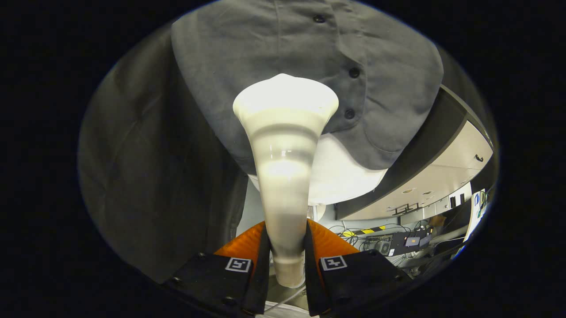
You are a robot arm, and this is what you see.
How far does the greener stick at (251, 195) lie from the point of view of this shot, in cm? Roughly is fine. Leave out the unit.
Greener stick not found
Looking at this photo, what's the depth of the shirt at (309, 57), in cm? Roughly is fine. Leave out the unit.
13
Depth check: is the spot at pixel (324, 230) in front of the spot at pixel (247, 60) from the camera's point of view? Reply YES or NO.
YES
